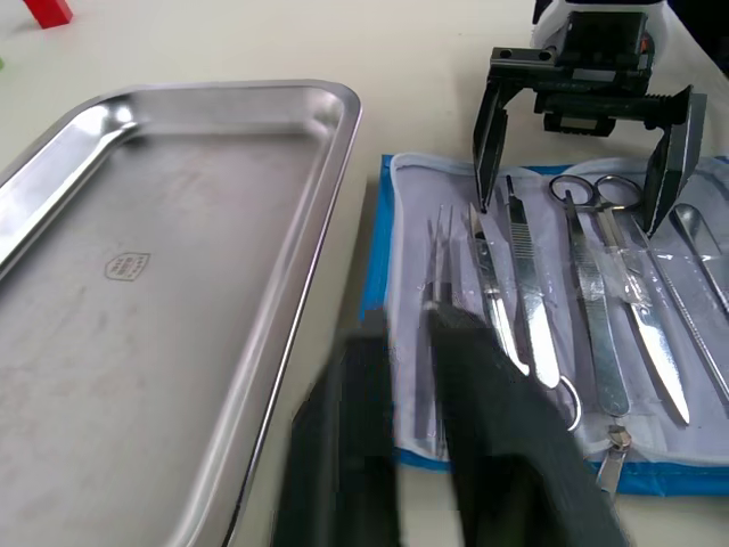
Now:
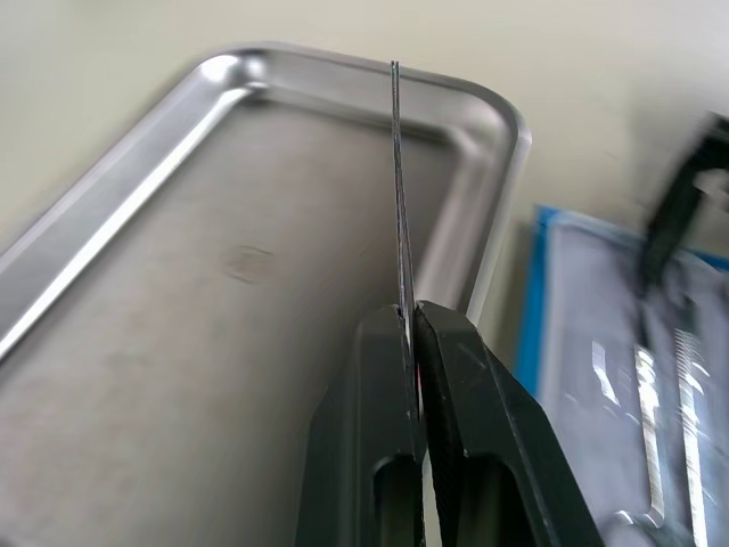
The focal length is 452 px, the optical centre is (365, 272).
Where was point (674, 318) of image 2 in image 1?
[508, 216]
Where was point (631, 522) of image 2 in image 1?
hidden
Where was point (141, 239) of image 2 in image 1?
[29, 270]
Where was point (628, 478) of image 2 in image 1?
hidden
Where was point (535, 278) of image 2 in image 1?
[380, 210]
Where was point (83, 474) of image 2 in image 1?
out of view
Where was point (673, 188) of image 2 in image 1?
[479, 112]
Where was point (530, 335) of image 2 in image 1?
[377, 252]
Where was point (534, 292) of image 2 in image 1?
[380, 220]
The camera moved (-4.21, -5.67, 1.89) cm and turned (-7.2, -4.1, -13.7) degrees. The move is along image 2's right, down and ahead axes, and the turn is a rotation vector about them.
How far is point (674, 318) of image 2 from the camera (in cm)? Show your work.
Same point in image 1: (508, 216)
Lens distortion: small
Without the rotation = (508, 216) rotated by (7.2, 4.1, 13.7) degrees = (564, 197)
Shift in y = 197 - 318 = -121 px
Pixels from centre = 197 - 272 = -75 px
Depth = (focal length · move down - pixels from centre · move ahead) / shift = (452 · (-5.67) - (-75) · 1.89) / (-121) = (-2562.84 - (-141.75)) / (-121) = -2421.09 / (-121) = 20.0 cm
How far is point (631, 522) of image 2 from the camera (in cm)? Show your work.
Same point in image 1: hidden, so can't triangulate
Estimated depth ≈ 15.1 cm
